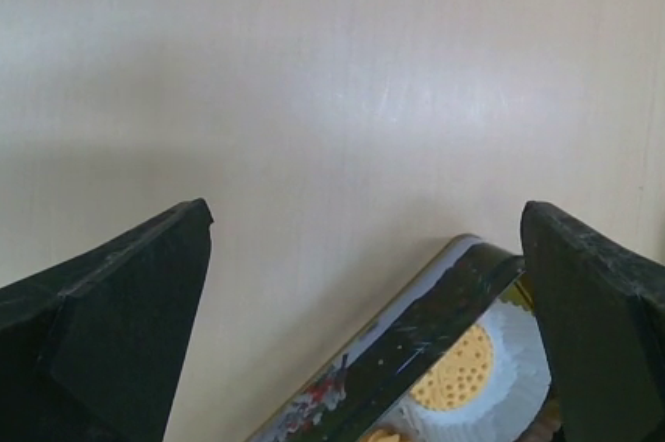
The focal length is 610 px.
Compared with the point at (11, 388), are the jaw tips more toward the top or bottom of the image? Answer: The jaw tips are nearer the top of the image than the point at (11, 388).
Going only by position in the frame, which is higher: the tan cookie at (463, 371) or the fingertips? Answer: The fingertips are higher in the frame.
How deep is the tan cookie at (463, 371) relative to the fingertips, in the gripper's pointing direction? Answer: Looks like 19 millimeters.
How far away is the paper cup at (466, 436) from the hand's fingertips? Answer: The fingertips are 207 millimeters from the paper cup at (466, 436).
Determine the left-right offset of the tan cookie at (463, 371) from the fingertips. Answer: My estimate is 42 millimeters to the right.
